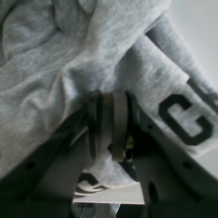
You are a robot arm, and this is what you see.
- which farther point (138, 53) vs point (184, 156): Point (138, 53).
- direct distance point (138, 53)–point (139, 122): 5.4 centimetres.
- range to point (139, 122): 8.8 centimetres.
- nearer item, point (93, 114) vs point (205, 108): Point (93, 114).
